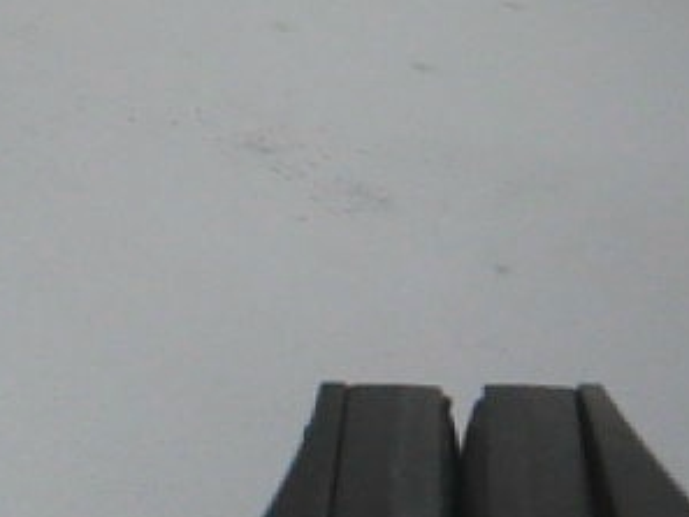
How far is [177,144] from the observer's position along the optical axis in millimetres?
2054

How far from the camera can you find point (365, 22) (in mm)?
2581

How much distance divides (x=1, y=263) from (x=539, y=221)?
2.720ft

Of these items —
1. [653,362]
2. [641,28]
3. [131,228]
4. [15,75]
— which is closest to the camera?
[653,362]

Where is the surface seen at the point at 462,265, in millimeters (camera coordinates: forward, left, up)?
(1764, -181, -11)

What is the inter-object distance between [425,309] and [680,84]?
102.1 cm

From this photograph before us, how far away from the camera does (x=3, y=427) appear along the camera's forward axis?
144.7 cm

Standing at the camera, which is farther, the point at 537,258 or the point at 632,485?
the point at 537,258

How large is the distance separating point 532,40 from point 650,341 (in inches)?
43.41

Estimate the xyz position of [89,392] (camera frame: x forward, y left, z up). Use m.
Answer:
(1.502, 0.316, -0.165)

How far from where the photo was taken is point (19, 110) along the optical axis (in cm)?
214.1

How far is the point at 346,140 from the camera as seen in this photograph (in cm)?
209.5

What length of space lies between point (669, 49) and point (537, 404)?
2.52 metres

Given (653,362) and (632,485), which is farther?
(653,362)

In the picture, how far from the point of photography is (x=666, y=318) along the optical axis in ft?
5.47

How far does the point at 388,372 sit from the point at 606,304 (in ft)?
1.31

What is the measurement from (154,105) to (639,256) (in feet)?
3.11

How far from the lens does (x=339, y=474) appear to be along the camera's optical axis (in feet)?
0.43

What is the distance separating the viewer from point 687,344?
161.5cm

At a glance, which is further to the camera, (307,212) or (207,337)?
(307,212)

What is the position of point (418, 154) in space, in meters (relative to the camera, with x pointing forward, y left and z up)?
(2.056, -0.132, 0.188)

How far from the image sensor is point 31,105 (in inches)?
85.06

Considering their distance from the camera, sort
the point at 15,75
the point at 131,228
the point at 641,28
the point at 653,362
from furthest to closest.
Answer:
the point at 641,28
the point at 15,75
the point at 131,228
the point at 653,362
